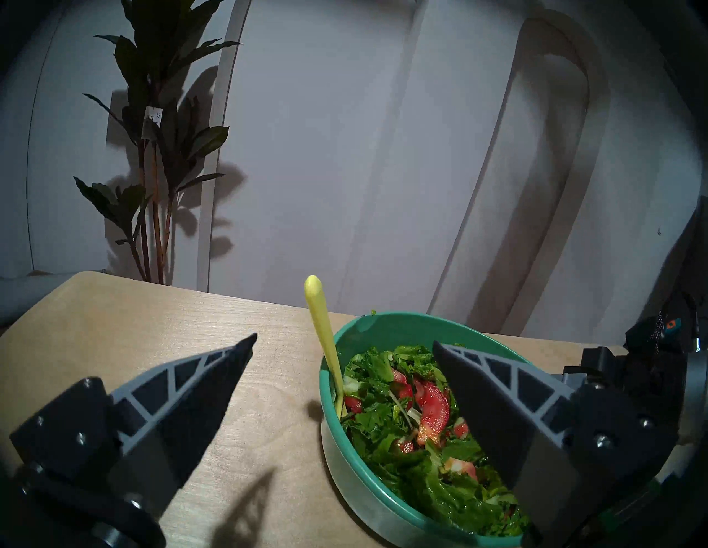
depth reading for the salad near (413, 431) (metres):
0.21
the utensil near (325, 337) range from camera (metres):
0.18
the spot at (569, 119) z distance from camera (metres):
1.43
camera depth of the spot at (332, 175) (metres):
1.40
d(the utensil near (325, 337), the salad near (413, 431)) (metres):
0.11
